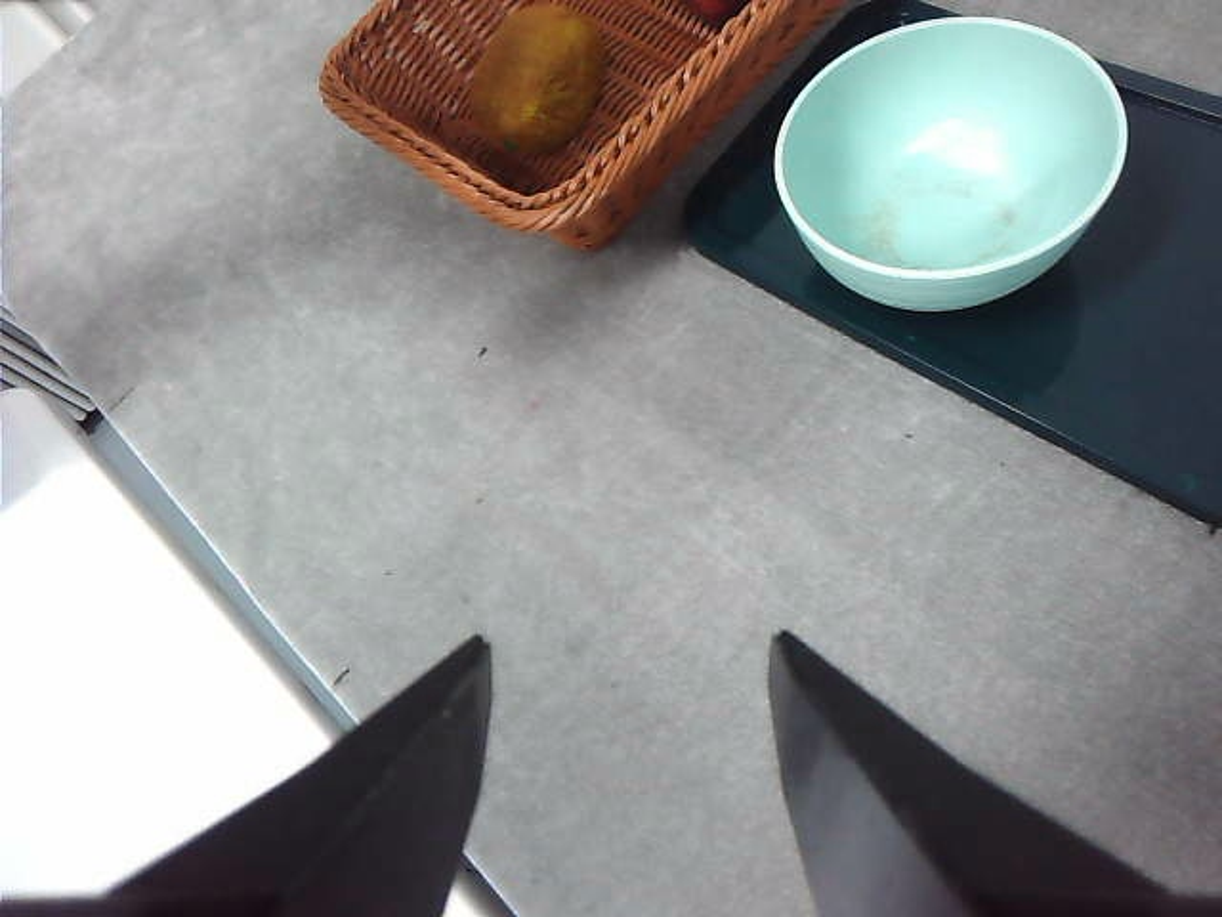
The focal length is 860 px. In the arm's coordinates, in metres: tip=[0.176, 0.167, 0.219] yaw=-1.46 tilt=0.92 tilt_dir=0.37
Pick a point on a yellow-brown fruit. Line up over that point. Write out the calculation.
Yellow-brown fruit: at (539, 73)
Spot straight below the gripper: (814, 821)
Gap right in the picture ≈ -0.087 m
Gap up in the picture ≈ 0.316 m
Picture right, in the arm's axes = (cos(yaw), sin(yaw)) = (cos(-1.46), sin(-1.46)) = (0.111, -0.994)
Picture up, in the arm's axes = (-sin(yaw), cos(yaw)) = (0.994, 0.111)
Move = gap right × picture right + gap up × picture up = -0.087 × (0.111, -0.994) + 0.316 × (0.994, 0.111) = (0.304, 0.122) m
Goal = tip + move = (0.176, 0.167) + (0.304, 0.122) = (0.480, 0.289) m
Distance to move = √(0.304² + 0.122²) = 0.328 m
Lined up to begin with (within 0.02 m)? 0.328 ≥ 0.02, so no
